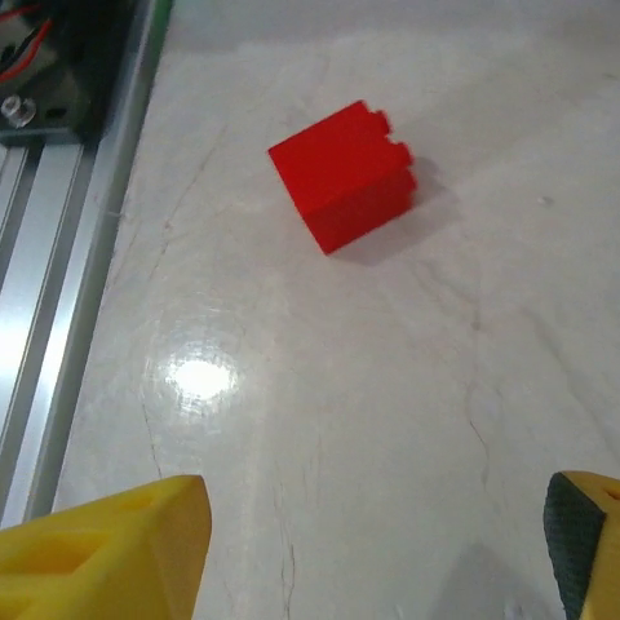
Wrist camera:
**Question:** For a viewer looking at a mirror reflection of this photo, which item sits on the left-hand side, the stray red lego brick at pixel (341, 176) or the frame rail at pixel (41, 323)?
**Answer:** the stray red lego brick

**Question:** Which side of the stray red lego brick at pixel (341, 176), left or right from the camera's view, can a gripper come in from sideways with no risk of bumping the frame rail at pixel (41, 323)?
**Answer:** right

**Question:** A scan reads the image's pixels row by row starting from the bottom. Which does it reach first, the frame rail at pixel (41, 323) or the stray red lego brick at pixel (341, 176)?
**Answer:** the frame rail

